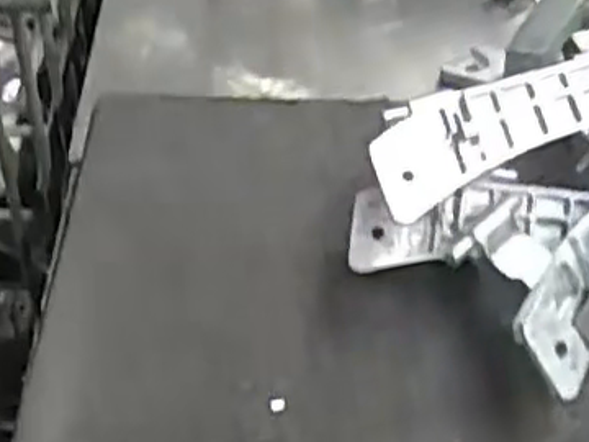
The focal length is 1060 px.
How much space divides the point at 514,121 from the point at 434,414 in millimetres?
103

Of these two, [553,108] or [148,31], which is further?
[148,31]

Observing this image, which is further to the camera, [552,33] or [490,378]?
[552,33]

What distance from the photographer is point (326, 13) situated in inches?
21.05

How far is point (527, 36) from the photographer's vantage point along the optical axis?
0.451m

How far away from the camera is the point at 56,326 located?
1.262 feet

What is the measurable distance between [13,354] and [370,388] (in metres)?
0.276

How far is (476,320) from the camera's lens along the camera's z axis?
1.220 ft

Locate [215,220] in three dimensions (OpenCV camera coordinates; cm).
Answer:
(-3.1, 0.0, 42.0)

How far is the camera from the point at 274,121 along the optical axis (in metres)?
0.454

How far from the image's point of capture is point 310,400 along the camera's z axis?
0.357 metres

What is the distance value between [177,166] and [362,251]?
0.099m

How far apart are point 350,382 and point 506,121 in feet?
0.339

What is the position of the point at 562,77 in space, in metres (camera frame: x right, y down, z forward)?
(0.092, -0.049, 0.360)

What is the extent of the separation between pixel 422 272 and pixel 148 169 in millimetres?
124

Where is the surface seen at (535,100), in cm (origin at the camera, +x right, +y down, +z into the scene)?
(8.3, -4.1, 35.9)

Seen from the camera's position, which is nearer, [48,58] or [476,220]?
[476,220]

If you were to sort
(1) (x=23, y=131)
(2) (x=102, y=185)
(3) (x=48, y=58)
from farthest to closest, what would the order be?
(3) (x=48, y=58), (1) (x=23, y=131), (2) (x=102, y=185)

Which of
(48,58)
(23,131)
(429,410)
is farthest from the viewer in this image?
(48,58)

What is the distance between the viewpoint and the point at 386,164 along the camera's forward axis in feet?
1.121

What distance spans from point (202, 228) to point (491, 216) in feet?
0.375

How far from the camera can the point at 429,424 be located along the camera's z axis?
1.147ft

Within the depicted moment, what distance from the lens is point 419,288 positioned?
0.379 meters
